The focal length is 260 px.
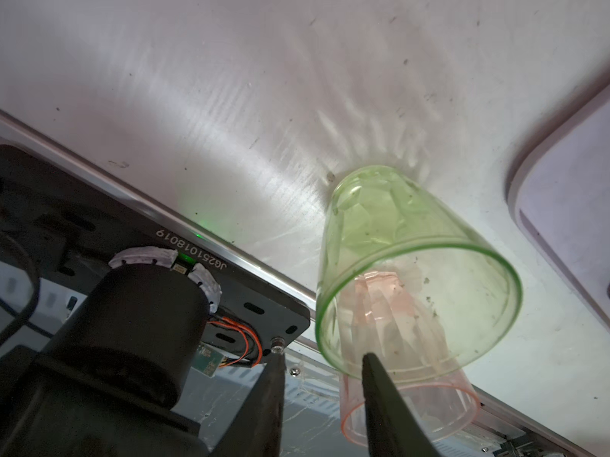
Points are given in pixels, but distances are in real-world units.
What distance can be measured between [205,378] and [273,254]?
0.499 ft

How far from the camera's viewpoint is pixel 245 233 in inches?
6.45

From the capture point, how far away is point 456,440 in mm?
347

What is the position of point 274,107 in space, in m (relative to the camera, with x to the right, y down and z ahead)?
(-0.014, -0.054, 0.124)

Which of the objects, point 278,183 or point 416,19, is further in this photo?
point 278,183

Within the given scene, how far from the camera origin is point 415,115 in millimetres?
124

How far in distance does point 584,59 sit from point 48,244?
286 mm

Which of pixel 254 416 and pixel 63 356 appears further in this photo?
pixel 63 356

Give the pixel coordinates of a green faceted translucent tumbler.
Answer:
[411,257]

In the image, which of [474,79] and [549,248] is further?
[549,248]

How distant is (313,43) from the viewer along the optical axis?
11.0 centimetres

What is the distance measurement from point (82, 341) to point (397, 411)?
0.123m

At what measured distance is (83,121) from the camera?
0.424ft

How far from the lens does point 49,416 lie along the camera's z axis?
0.079 m

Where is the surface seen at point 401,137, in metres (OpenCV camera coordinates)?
(0.051, -0.045, 0.130)

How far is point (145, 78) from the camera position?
119 mm

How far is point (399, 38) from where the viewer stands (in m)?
0.107

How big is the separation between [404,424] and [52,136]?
185 millimetres
